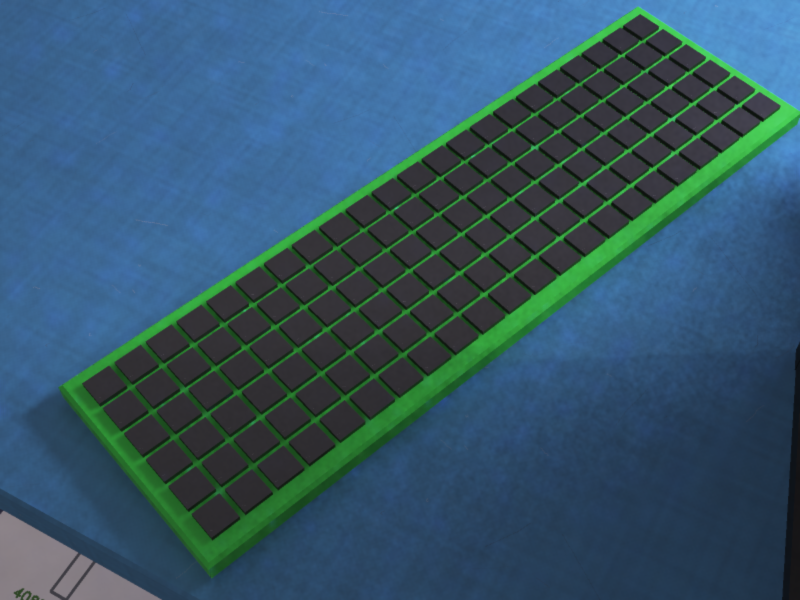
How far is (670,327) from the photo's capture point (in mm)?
606

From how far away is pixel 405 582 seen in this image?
525 millimetres

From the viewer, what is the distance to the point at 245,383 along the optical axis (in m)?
0.571

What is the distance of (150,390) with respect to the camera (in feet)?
1.864

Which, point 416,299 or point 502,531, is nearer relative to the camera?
point 502,531

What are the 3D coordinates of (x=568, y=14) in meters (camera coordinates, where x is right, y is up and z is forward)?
(0.111, 0.189, 0.754)

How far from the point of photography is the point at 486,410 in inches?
22.76

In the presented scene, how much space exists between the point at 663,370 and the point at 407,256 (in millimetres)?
147

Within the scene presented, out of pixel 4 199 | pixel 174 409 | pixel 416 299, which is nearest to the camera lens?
pixel 174 409

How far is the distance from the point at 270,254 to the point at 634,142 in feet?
0.725

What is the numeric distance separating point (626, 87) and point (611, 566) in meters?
0.304

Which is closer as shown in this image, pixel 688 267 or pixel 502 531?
pixel 502 531

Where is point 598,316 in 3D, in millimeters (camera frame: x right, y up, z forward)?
(106, -9, 611)

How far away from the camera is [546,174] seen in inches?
25.69

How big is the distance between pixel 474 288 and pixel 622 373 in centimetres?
8.8

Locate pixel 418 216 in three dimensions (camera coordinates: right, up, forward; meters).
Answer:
(0.010, 0.046, 0.632)

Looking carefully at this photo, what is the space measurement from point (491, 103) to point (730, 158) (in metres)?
0.143

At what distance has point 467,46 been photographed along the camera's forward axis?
737 mm

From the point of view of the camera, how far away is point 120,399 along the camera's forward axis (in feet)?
1.855

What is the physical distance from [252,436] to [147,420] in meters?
0.053

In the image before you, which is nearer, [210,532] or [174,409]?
[210,532]

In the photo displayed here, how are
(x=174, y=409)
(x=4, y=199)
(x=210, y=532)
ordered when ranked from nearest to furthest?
(x=210, y=532) → (x=174, y=409) → (x=4, y=199)

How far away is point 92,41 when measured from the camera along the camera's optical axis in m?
0.746
